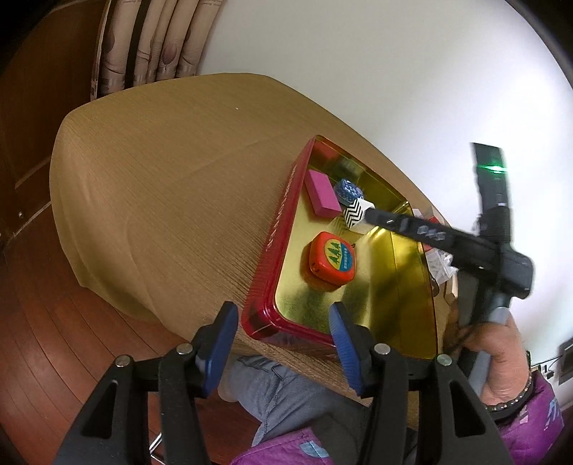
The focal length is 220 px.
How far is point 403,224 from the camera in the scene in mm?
180

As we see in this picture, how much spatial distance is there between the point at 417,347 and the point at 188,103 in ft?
1.50

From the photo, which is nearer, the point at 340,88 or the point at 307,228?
the point at 307,228

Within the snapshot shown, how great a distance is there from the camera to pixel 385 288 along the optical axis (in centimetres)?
23.7

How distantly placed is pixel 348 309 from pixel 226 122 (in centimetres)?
30.1

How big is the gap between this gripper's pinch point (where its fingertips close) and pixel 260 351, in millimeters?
53

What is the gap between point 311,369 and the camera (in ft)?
0.53

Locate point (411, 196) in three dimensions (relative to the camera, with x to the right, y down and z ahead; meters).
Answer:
(0.316, -0.120, 0.464)

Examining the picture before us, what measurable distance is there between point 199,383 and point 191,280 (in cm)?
10.5

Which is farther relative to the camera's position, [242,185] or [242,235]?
[242,185]

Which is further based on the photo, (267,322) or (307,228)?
(307,228)

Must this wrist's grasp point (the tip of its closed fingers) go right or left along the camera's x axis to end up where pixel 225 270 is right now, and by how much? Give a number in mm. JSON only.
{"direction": "left", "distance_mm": 46}

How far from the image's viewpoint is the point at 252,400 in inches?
10.29

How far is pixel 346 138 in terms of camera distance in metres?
0.46

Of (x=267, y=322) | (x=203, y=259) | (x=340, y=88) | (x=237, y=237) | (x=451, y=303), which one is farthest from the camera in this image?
(x=340, y=88)

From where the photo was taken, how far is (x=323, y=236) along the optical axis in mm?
204

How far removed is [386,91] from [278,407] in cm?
70.2

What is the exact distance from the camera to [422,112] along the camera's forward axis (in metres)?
0.42

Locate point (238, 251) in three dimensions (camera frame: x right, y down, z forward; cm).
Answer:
(-3.8, 0.5, 18.5)

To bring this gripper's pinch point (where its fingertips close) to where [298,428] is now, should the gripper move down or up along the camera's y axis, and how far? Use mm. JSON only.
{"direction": "down", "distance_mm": 144}

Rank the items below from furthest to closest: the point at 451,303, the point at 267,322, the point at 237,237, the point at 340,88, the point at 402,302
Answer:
the point at 340,88 → the point at 451,303 → the point at 402,302 → the point at 237,237 → the point at 267,322

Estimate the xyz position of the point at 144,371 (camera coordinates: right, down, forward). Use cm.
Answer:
(-5.3, 4.8, 6.2)

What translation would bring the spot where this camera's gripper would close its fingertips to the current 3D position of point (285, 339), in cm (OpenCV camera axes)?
(0.2, 2.6, 0.2)

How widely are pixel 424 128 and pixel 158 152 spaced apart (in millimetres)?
622

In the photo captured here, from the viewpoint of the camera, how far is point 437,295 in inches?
11.90

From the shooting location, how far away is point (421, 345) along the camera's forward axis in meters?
0.17

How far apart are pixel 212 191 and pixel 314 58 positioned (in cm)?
57.5
